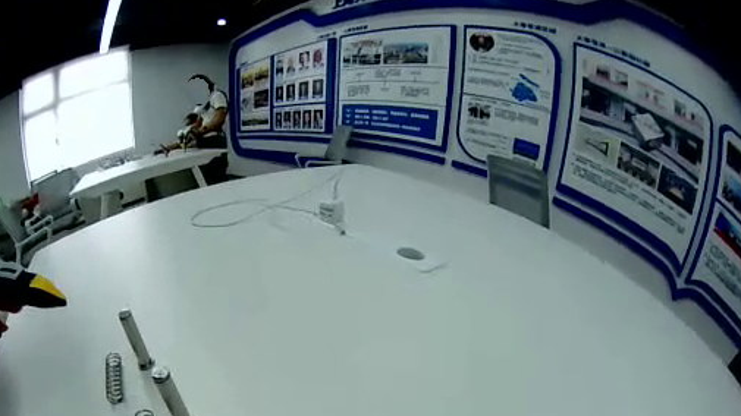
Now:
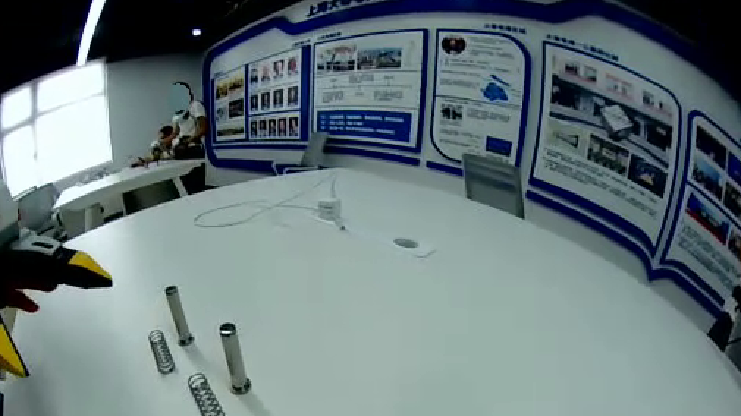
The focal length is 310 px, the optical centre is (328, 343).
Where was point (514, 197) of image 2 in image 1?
[539, 203]
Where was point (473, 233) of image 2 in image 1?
[489, 244]
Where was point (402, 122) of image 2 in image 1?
[428, 119]
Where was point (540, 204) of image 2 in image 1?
[567, 212]
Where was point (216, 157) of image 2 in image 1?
[240, 146]
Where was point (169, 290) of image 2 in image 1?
[123, 315]
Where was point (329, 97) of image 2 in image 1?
[354, 91]
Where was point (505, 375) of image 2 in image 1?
out of view
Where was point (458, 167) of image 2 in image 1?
[483, 169]
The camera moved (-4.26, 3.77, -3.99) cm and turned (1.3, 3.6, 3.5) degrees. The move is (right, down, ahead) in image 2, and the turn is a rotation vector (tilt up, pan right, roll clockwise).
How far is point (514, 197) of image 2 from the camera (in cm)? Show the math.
In image 1: (539, 203)
Lens distortion: too large to triangulate
Estimated depth ~ 119.9 cm
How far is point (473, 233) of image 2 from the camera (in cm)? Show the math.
In image 1: (489, 244)
Lens distortion: too large to triangulate
Estimated depth ~ 56.6 cm
